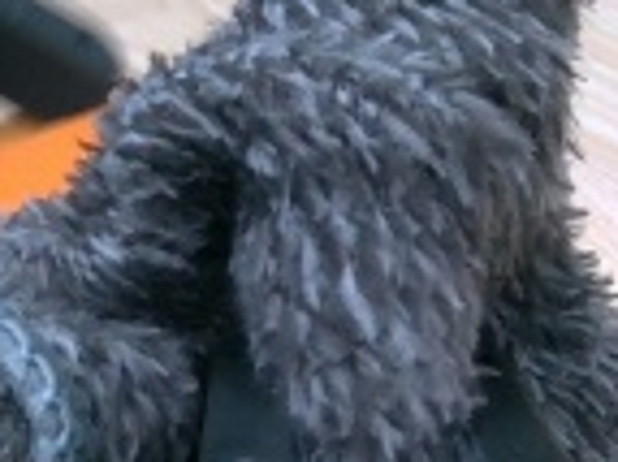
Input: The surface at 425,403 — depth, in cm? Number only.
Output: 7.7
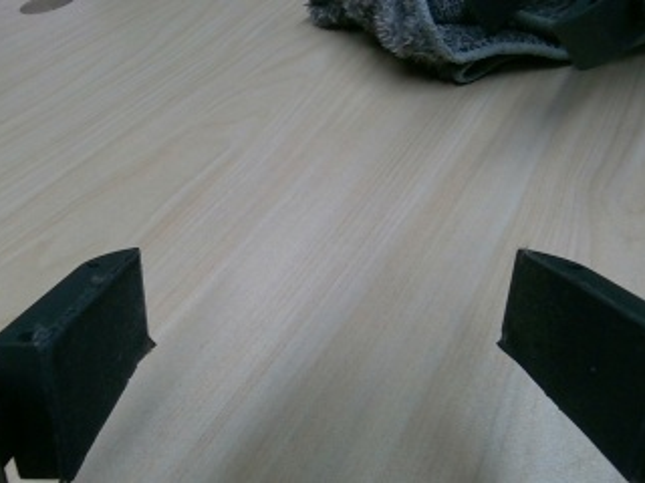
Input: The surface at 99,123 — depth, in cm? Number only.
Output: 22.6
